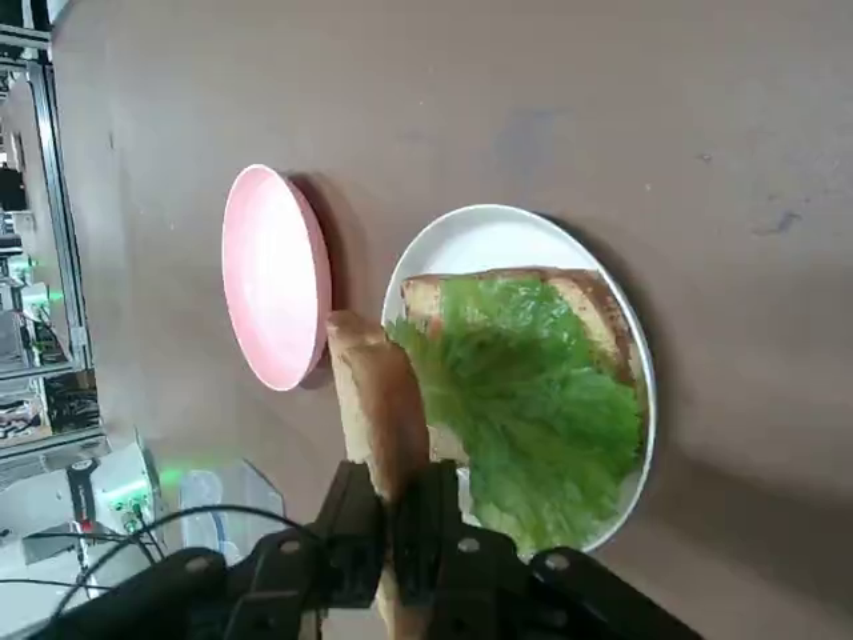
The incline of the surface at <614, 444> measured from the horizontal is 29 degrees.
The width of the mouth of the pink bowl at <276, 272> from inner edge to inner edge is 19 cm.
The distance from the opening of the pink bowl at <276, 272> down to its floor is 2 cm.
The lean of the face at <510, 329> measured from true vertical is 74 degrees.
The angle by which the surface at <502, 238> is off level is 9 degrees.
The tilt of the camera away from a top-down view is 51 degrees.
